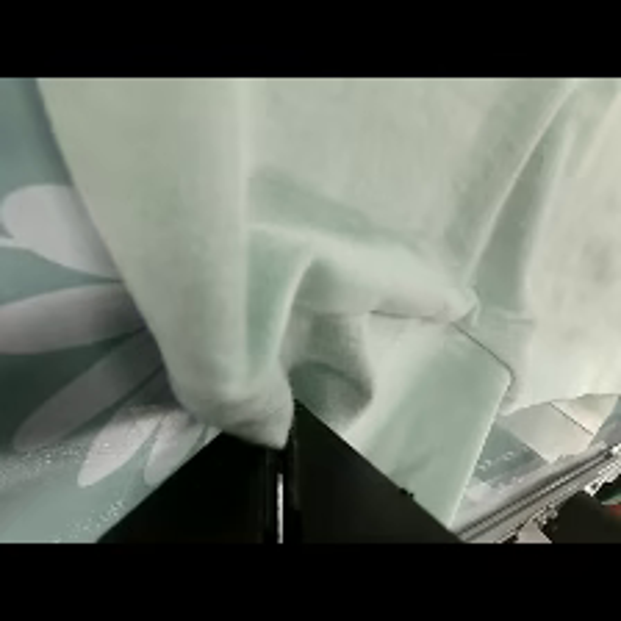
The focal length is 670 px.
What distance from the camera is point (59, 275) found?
95mm

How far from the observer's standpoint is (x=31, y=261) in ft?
0.298

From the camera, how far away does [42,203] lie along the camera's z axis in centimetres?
8.7
